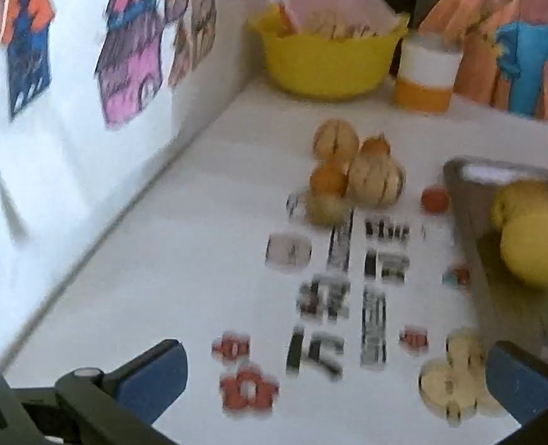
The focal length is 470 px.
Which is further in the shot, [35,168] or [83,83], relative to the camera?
[83,83]

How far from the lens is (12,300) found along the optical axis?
0.23 metres

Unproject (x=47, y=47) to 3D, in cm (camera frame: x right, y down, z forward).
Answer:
(-12.5, -9.3, 21.9)

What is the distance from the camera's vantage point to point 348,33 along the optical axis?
1.721 ft

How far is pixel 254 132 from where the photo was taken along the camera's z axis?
1.638 ft

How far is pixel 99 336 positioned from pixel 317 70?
41.5cm

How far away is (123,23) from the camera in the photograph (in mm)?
275

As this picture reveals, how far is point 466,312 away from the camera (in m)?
0.29

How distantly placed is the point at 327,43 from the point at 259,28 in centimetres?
11.2

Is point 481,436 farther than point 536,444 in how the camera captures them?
Yes

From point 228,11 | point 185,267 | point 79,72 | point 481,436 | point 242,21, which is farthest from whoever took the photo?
point 242,21

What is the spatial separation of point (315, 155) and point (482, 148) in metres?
0.22

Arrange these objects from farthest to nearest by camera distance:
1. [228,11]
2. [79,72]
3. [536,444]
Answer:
[228,11], [79,72], [536,444]

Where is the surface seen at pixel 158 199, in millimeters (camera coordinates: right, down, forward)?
(-95, -19, 375)

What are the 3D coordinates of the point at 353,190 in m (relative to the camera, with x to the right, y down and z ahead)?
(0.069, -0.028, 0.407)

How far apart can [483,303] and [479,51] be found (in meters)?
0.74

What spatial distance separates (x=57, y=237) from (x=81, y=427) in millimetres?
218

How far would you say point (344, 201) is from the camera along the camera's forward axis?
39.4 cm

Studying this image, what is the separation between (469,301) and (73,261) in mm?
268

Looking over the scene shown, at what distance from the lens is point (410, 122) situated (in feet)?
1.84

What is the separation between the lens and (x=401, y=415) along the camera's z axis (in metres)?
0.22

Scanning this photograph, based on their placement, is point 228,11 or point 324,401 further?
point 228,11

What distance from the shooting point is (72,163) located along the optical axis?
26.1cm
